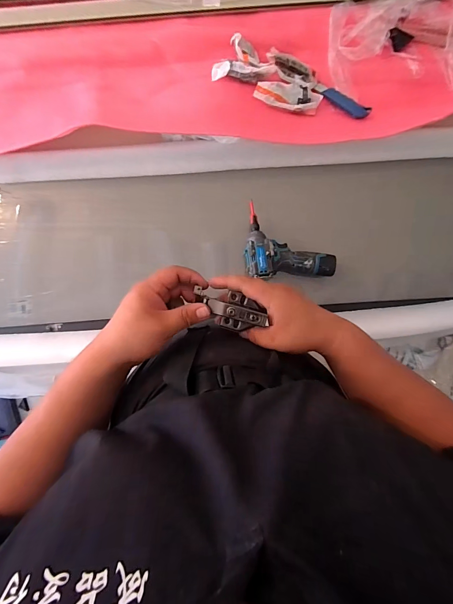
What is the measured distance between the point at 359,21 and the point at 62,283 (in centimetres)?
98.0

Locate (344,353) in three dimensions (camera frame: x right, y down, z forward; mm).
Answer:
(141, 62, 364)

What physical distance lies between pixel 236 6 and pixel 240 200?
0.505m

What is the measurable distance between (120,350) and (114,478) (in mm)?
141

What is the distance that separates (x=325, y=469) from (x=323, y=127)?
29.19 inches

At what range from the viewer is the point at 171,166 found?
752 mm

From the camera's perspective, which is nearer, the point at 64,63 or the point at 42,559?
the point at 42,559

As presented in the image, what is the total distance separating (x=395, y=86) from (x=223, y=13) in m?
0.473

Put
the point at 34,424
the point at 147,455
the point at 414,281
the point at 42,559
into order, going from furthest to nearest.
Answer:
1. the point at 414,281
2. the point at 34,424
3. the point at 147,455
4. the point at 42,559

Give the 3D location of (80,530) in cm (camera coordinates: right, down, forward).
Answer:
(-9.6, 15.1, 19.9)

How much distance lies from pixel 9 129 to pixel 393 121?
93.4 centimetres

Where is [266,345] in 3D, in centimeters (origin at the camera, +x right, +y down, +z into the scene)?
(5.0, 5.5, 38.0)

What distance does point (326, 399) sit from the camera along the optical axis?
0.288 metres

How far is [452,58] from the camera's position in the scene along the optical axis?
79.5 centimetres

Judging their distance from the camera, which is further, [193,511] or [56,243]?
[56,243]

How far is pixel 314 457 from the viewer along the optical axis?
0.728ft

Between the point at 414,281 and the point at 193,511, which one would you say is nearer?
the point at 193,511

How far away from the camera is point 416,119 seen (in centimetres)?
73.9

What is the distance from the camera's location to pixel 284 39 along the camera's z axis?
795 mm

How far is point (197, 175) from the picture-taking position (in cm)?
77.4

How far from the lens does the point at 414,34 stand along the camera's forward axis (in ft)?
2.689

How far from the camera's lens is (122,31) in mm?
762

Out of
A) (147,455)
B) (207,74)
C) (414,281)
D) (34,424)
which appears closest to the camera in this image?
(147,455)
